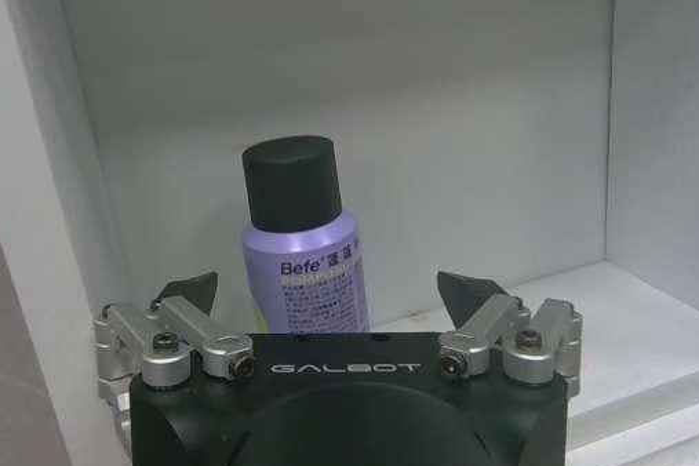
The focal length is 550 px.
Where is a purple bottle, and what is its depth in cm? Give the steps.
Pixel: (299, 237)
Edges: (243, 245), (356, 230)
Size in the image = √((356 - 243)² + (245 - 230)²) = 114 px
Real size ≈ 4.2 cm
Depth = focal length · real size / size in the image = 550 · 4.2 / 114 = 20.3 cm
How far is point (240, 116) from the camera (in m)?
0.252
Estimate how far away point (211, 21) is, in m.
0.238
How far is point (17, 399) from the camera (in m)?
0.264
